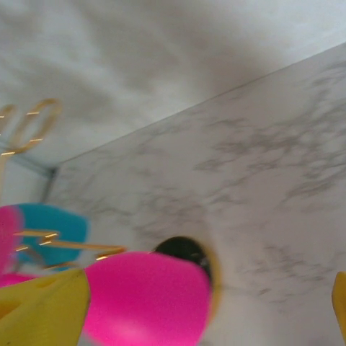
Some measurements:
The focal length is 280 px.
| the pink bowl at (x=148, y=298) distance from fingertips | 129 mm |
